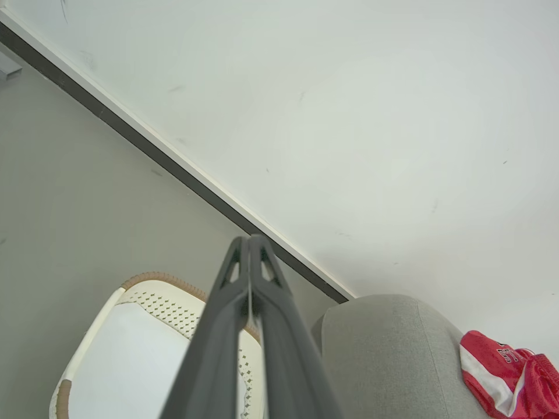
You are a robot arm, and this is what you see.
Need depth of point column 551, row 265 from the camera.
In camera coordinates, point column 551, row 265 has a depth of 0.844 meters.
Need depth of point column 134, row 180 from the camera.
In camera coordinates, point column 134, row 180 has a depth of 0.639 meters.
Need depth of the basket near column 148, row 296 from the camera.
In camera coordinates, the basket near column 148, row 296 has a depth of 0.420 meters.
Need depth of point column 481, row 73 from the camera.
In camera coordinates, point column 481, row 73 has a depth of 0.570 meters.
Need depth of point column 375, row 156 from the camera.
In camera coordinates, point column 375, row 156 has a depth of 0.683 meters.
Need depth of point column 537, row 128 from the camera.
In camera coordinates, point column 537, row 128 has a depth of 0.623 meters.
